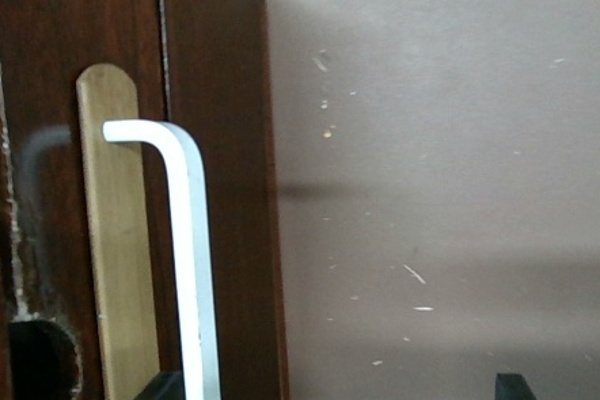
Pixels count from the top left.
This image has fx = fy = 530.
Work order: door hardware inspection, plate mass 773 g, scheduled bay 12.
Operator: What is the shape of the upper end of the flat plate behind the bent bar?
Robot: Rounded
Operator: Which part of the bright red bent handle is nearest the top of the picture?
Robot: The bent handle is white rather than red, and its short horizontal arm is nearest the top.
Operator: What's the camera's distance to the handle at pixel (196, 296) in inches? Roughly is fine. Return JSON.
Robot: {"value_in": 7}
Operator: Is the pointing axis of your fingers within 1 inch of the handle at pixel (196, 296)? Return JSON.
Robot: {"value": false}
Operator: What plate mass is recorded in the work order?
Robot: The recorded plate mass is 773 g.
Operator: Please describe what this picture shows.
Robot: The picture shows a white bent handle in front of a brass-coloured plate on dark brown wood, beside a greyish surface scattered with small pale flecks.
